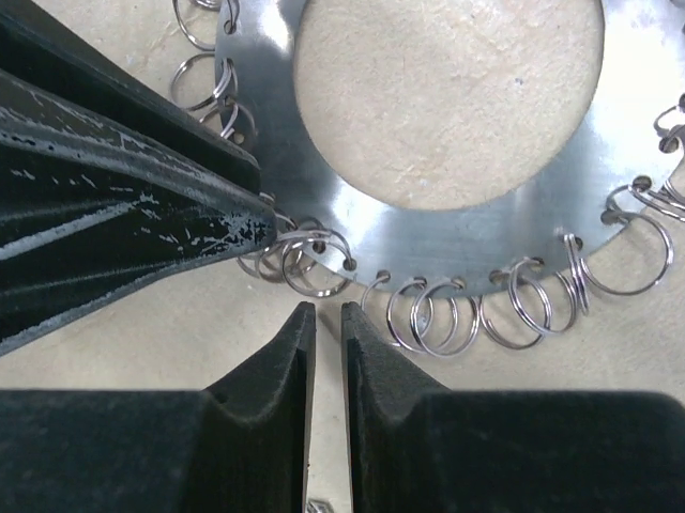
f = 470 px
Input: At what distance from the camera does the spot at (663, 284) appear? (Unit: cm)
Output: 13.0 centimeters.
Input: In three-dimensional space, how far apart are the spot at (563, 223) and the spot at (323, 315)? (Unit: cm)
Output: 7.9 centimeters.
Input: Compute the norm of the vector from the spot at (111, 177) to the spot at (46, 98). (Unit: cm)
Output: 1.6 centimeters.
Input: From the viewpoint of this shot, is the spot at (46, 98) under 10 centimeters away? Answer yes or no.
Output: Yes.
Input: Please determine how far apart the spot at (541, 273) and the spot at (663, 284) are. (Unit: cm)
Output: 3.2 centimeters.
